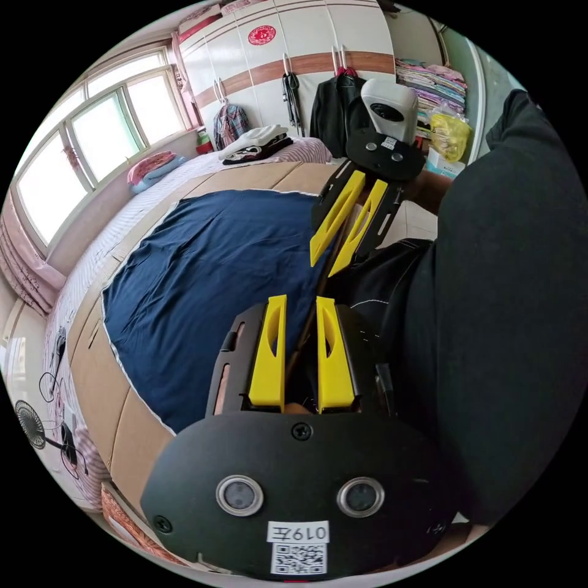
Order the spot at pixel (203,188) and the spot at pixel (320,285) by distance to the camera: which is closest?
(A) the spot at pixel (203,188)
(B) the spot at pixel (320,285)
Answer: B
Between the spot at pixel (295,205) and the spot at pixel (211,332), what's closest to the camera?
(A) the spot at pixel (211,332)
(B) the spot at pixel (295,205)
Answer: A
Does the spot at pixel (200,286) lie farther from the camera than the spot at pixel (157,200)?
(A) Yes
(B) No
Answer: B
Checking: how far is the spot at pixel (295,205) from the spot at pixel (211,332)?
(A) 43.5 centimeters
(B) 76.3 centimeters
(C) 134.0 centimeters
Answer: A
